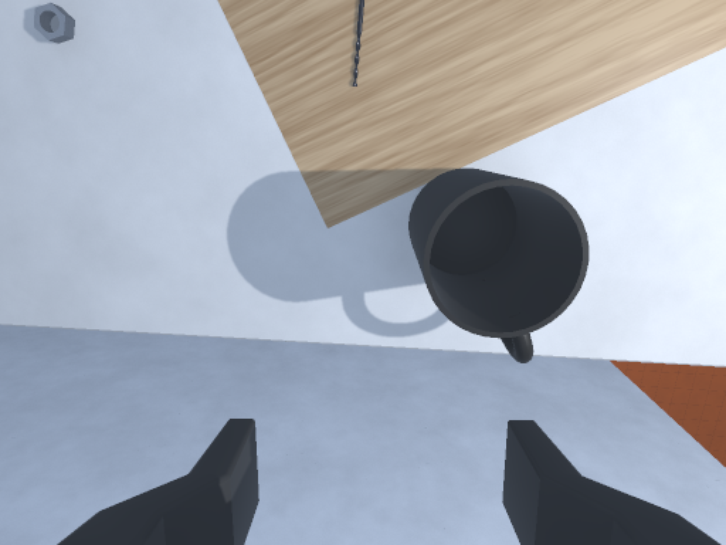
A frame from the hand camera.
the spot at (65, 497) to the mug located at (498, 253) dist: 41.0 centimetres
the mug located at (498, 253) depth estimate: 32.6 centimetres
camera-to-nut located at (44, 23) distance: 29.3 centimetres
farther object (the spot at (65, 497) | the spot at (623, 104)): the spot at (65, 497)
